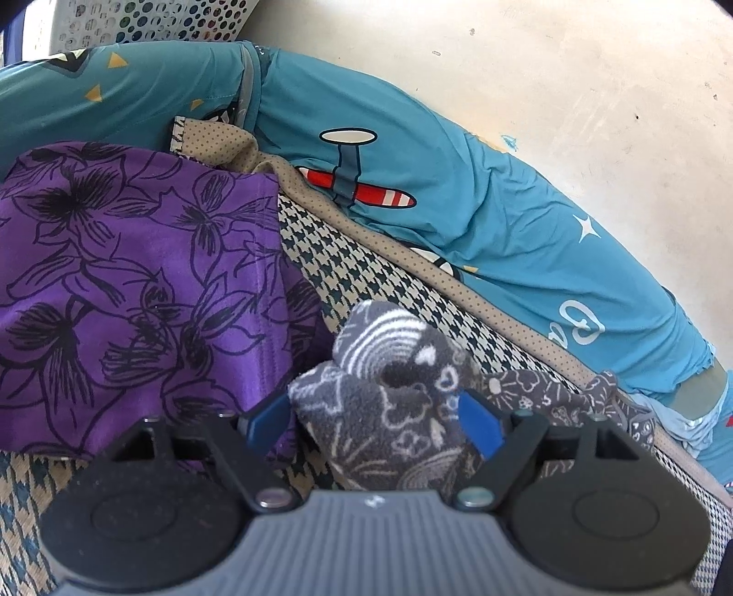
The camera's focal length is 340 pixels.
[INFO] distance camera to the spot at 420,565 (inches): 1.7
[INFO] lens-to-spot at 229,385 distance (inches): 7.0
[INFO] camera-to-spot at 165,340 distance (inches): 6.3
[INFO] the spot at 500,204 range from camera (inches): 14.8
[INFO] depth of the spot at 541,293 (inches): 16.0
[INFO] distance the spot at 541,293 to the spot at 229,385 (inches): 15.0
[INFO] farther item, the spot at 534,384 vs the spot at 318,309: spot at 534,384
